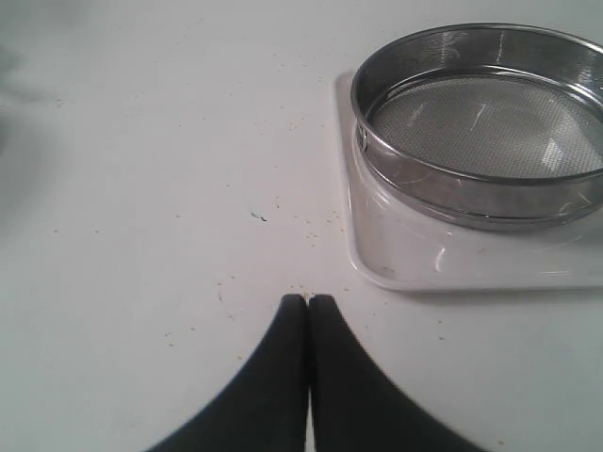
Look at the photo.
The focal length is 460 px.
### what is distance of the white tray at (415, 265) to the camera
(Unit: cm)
28.9 centimetres.

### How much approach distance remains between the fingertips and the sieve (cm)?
28.2 centimetres.

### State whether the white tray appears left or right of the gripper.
Right.

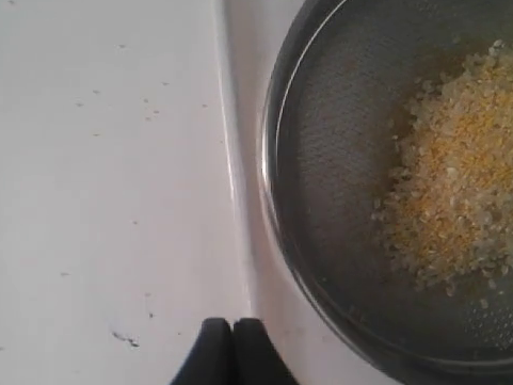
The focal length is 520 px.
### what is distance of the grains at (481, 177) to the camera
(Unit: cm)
23.9 centimetres.

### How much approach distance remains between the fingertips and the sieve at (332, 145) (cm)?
15.0 centimetres.

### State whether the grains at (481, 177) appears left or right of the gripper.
Right.

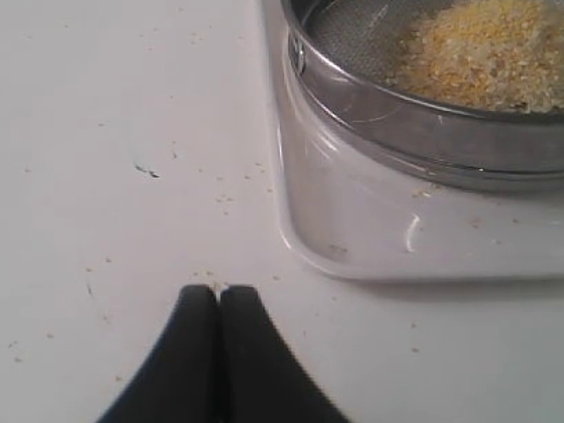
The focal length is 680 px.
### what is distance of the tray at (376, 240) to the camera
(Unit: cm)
29.0 centimetres.

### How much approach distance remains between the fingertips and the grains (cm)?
23.2 centimetres.

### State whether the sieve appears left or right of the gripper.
Right.

